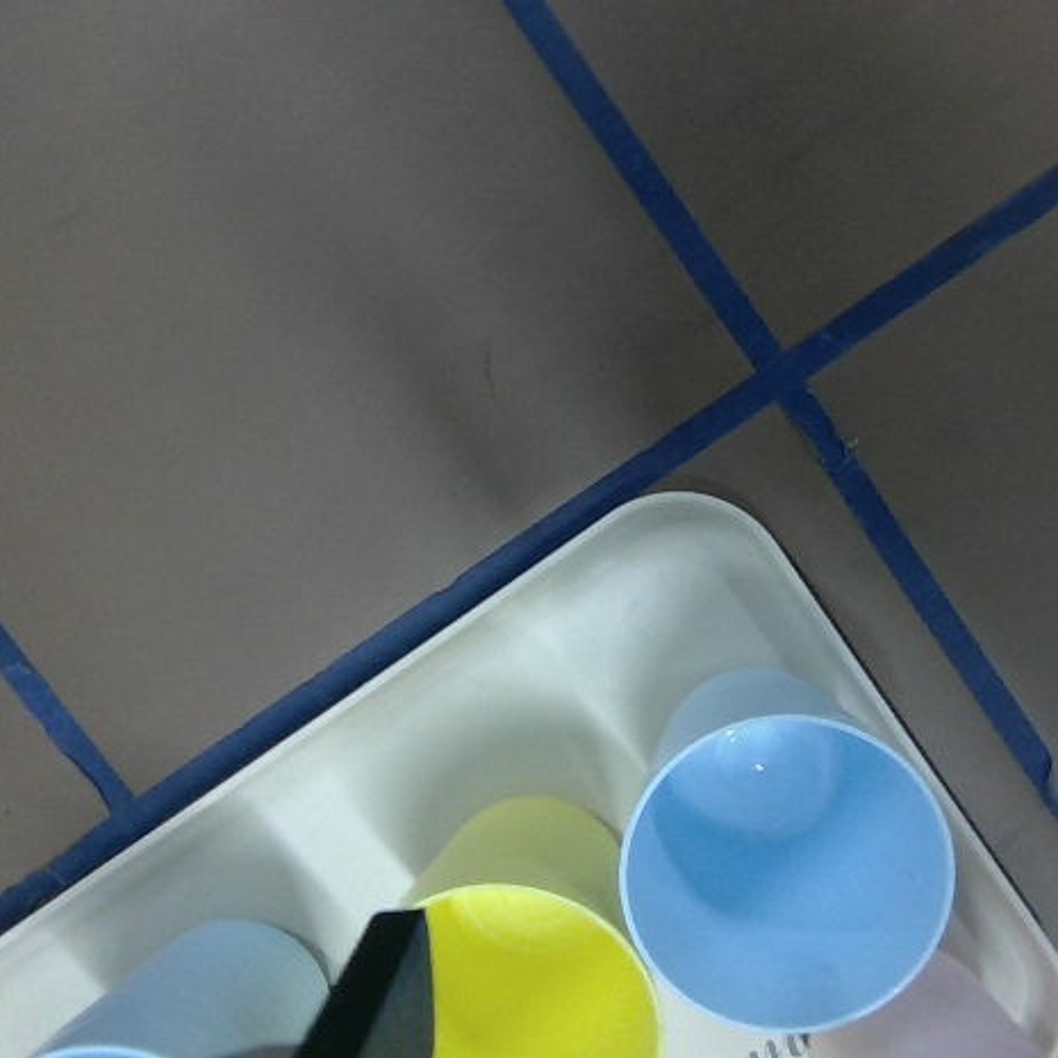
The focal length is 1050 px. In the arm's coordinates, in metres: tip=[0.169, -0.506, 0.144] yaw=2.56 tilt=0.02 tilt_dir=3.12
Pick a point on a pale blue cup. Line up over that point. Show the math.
Pale blue cup: pixel (786, 847)
Going straight down, the gripper lands at: (706, 717)
Offset right in the image ≈ 0.024 m
Offset up in the image ≈ -0.048 m
Image right, in the arm's axes = (cos(yaw), sin(yaw)) = (cos(2.56), sin(2.56)) = (-0.836, 0.549)
Image up, in the arm's axes = (-sin(yaw), cos(yaw)) = (-0.549, -0.836)
Move = offset right × image right + offset up × image up = 0.024 × (-0.836, 0.549) + (-0.048) × (-0.549, -0.836) = (0.006, 0.053) m
New position = tip + move = (0.169, -0.506) + (0.006, 0.053) = (0.175, -0.453) m
Distance to move = √(0.006² + 0.053²) = 0.053 m
Lined up before the move (within 0.02 m)? 0.053 ≥ 0.02, so no
